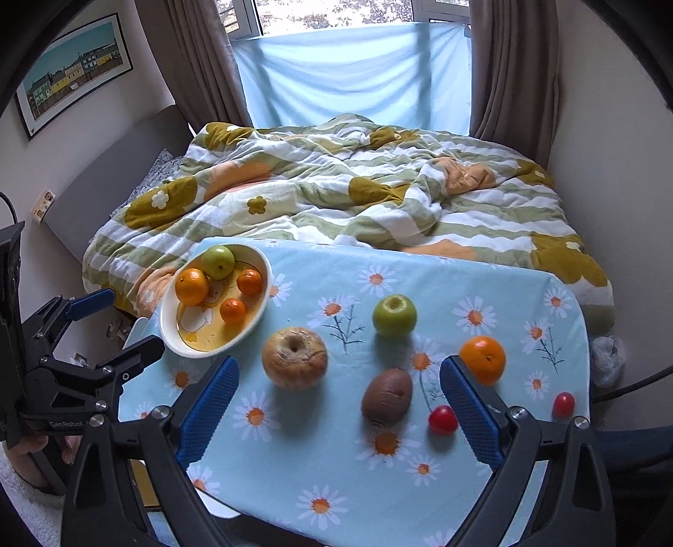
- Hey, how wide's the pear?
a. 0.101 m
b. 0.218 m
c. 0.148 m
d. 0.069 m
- d
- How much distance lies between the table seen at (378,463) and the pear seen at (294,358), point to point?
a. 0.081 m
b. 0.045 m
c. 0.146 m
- c
